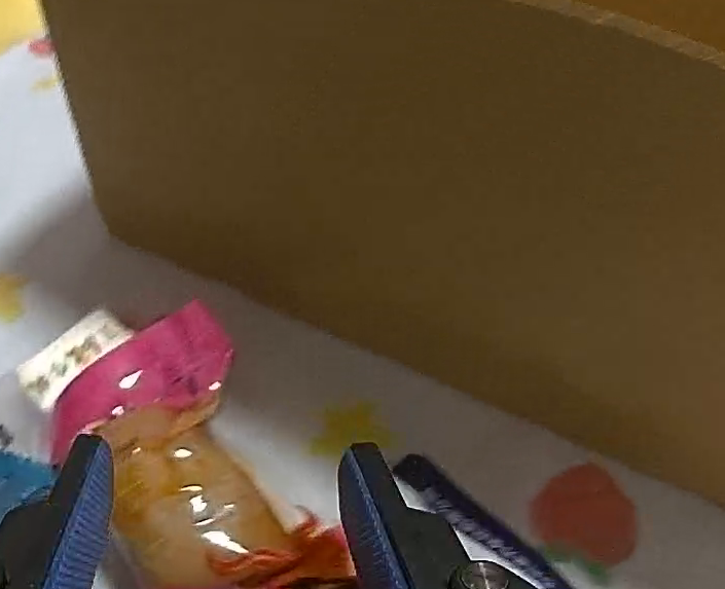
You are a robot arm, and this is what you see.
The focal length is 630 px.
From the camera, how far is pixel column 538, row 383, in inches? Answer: 6.8in.
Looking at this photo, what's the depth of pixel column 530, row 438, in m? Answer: Pixel column 530, row 438 sits about 0.184m away.
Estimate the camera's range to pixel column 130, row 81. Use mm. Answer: Maybe 165mm.
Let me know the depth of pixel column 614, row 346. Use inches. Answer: The camera is 5.8in from pixel column 614, row 346.
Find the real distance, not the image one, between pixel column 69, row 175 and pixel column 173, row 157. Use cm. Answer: Roughly 11.4cm.
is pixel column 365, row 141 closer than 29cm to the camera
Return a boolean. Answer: True
